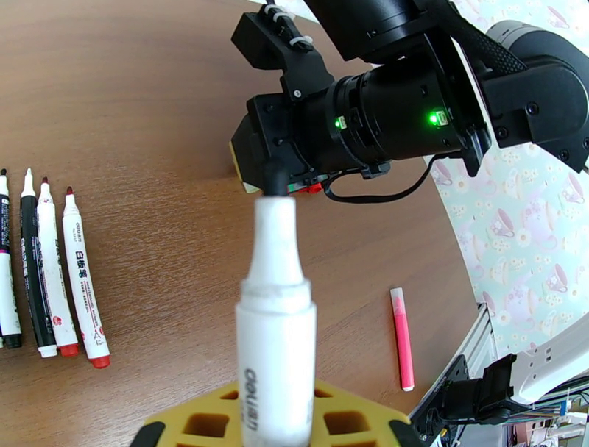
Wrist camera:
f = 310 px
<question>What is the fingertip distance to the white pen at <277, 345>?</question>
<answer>2.0 inches</answer>
